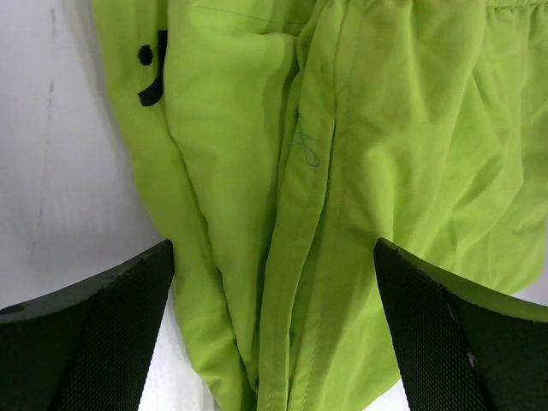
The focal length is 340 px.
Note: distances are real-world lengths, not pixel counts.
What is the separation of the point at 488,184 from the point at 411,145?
0.092 metres

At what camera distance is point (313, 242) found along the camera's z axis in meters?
0.152

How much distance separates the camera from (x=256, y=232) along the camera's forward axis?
0.525 feet

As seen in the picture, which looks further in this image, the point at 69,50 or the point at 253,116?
the point at 253,116

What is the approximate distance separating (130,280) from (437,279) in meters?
0.095

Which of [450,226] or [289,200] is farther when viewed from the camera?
[450,226]

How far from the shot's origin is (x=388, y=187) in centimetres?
14.7

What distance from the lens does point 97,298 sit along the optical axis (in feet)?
0.295

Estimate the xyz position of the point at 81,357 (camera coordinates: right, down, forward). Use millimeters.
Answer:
(-46, 36, 83)

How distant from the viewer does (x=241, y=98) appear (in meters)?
0.146

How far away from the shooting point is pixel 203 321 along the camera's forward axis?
0.159 metres

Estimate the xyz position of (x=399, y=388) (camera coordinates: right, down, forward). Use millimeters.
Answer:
(90, 122, 231)

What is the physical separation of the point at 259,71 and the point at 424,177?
3.48 inches

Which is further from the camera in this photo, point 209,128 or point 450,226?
point 450,226

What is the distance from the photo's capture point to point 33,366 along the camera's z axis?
0.067m

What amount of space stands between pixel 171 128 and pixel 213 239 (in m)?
0.051

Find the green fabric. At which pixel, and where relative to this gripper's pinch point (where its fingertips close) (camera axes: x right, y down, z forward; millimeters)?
(342,171), offset (34, -35, -2)

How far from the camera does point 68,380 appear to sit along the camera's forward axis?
7.8cm
